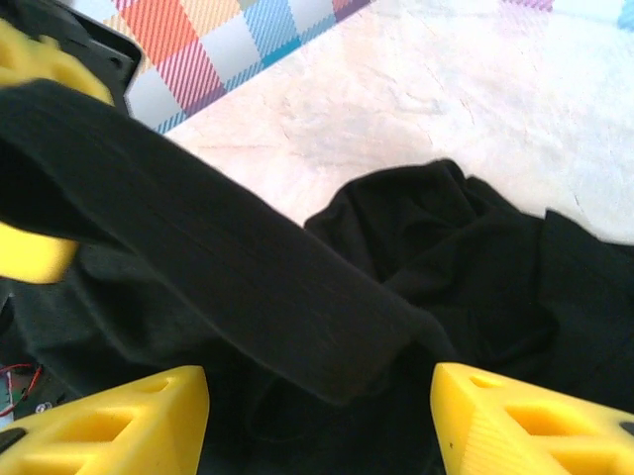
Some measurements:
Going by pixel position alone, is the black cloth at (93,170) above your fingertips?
Yes.

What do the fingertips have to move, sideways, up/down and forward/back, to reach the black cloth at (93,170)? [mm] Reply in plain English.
40mm left, 53mm up and 1mm back to reach the black cloth at (93,170).

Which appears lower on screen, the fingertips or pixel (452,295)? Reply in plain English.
The fingertips are lower in the photo.

